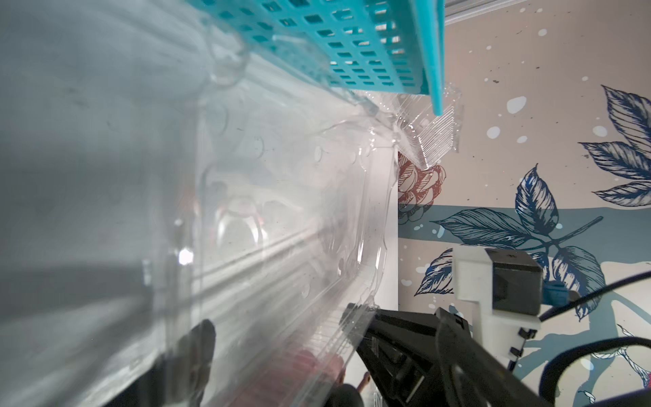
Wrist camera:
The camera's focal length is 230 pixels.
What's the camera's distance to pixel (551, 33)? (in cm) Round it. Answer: About 45 centimetres.
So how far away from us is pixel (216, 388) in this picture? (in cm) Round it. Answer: Roughly 12 centimetres from the viewpoint.
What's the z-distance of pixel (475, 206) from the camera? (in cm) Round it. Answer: Close to 52 centimetres.
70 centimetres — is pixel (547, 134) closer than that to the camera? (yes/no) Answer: Yes
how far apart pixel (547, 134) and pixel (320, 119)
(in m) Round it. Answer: It's about 0.50 metres.
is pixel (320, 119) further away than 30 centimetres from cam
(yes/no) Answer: No
